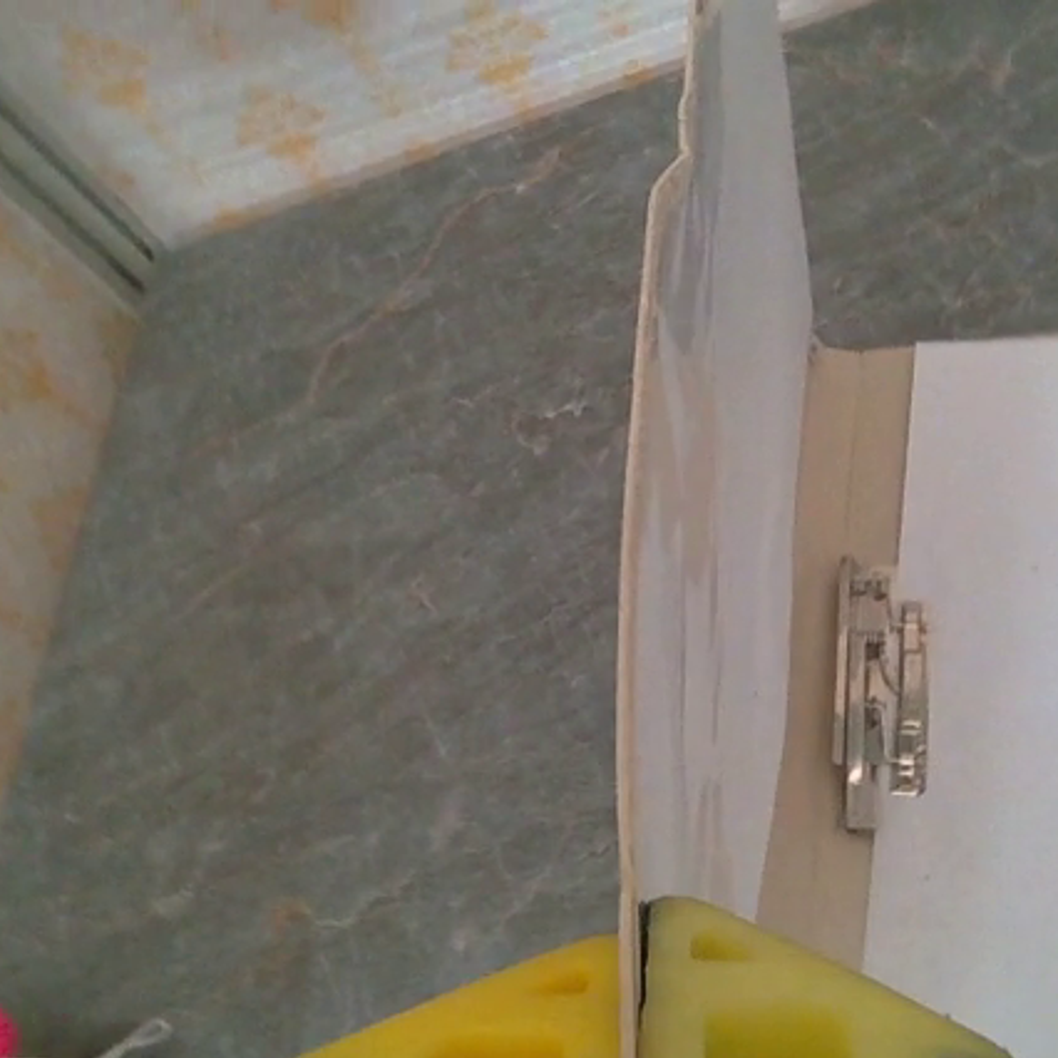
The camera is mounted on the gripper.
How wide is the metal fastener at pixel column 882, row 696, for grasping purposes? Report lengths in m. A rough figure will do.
approx. 0.03 metres
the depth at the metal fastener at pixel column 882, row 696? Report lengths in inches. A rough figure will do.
approx. 13 inches
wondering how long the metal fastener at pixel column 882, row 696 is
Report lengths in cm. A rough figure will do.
approx. 9 centimetres
